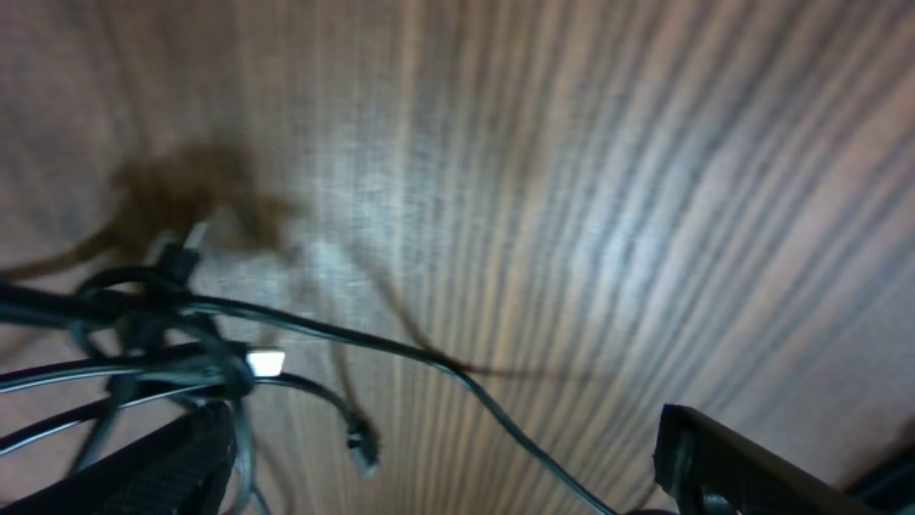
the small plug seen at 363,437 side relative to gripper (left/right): left
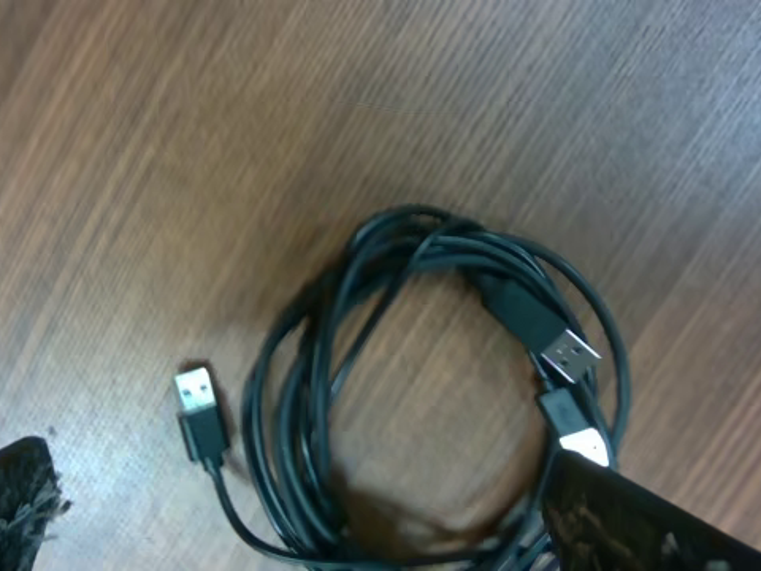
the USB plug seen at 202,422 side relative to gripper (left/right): left
